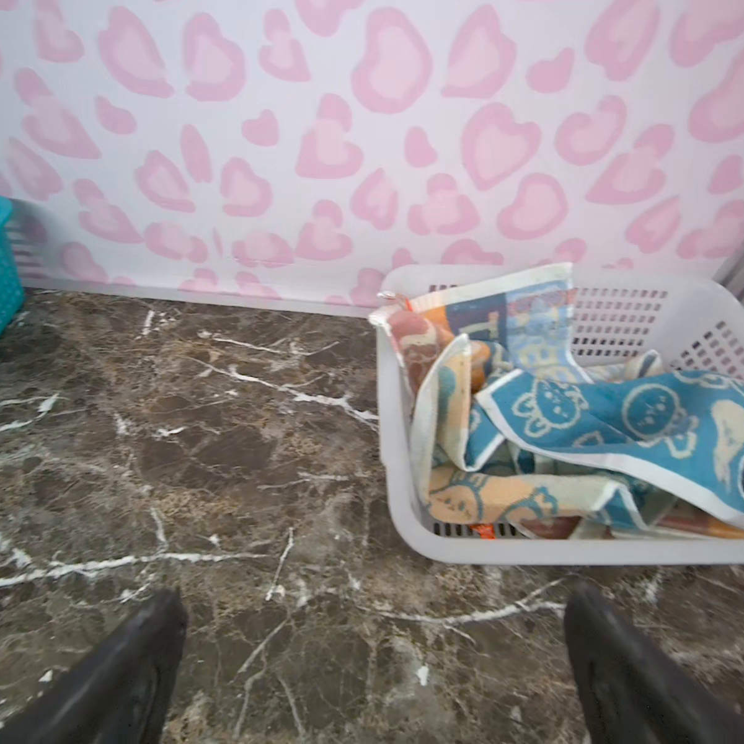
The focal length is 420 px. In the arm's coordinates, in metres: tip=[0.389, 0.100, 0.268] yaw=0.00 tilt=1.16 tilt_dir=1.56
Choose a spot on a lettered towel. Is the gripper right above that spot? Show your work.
Lettered towel: pixel (508, 315)
Where the gripper would land: (359, 701)
Error right in the picture ≈ 0.146 m
Error up in the picture ≈ 0.291 m
Picture right, in the arm's axes = (cos(yaw), sin(yaw)) = (cos(0.00), sin(0.00)) = (1.000, 0.000)
Picture up, in the arm's axes = (-sin(yaw), cos(yaw)) = (0.000, 1.000)
Move = error right * picture right + error up * picture up = 0.146 * (1.000, 0.000) + 0.291 * (0.000, 1.000) = (0.146, 0.291) m
Target = tip + move = (0.389, 0.100) + (0.146, 0.291) = (0.535, 0.391) m
Length of the move = sqrt(0.146^2 + 0.291^2) = 0.326 m
Lined up (within 0.02 m)? 0.326 >= 0.02, so no
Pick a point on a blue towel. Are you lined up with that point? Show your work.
Blue towel: pixel (637, 413)
Where the gripper would land: (359, 701)
Error right in the picture ≈ 0.264 m
Error up in the picture ≈ 0.205 m
Picture right, in the arm's axes = (cos(yaw), sin(yaw)) = (cos(0.00), sin(0.00)) = (1.000, 0.000)
Picture up, in the arm's axes = (-sin(yaw), cos(yaw)) = (0.000, 1.000)
Move = error right * picture right + error up * picture up = 0.264 * (1.000, 0.000) + 0.205 * (0.000, 1.000) = (0.264, 0.205) m
Target = tip + move = (0.389, 0.100) + (0.264, 0.205) = (0.653, 0.305) m
Length of the move = sqrt(0.264^2 + 0.205^2) = 0.334 m
Lined up (within 0.02 m)? 0.334 >= 0.02, so no
